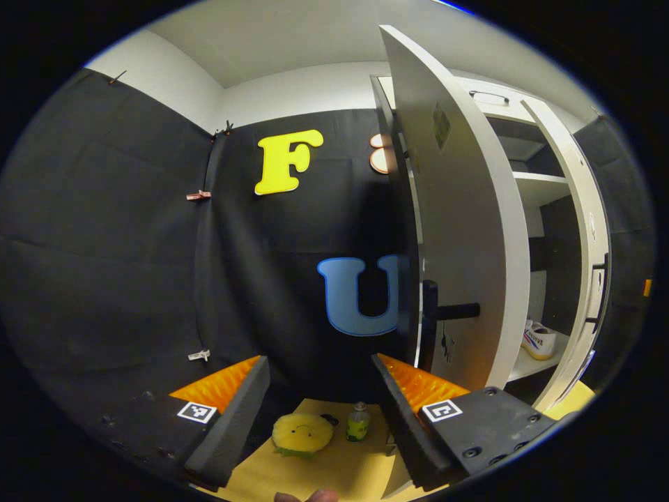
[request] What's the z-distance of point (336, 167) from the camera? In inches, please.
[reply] 32.7 inches
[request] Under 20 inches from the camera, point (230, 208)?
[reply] No
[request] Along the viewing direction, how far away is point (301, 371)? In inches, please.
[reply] 30.2 inches
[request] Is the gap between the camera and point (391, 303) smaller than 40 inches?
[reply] Yes
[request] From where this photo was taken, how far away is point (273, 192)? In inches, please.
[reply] 33.2 inches
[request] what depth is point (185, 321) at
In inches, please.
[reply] 24.5 inches
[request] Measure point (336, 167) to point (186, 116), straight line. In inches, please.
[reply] 31.2 inches
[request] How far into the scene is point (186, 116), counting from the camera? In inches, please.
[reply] 27.3 inches
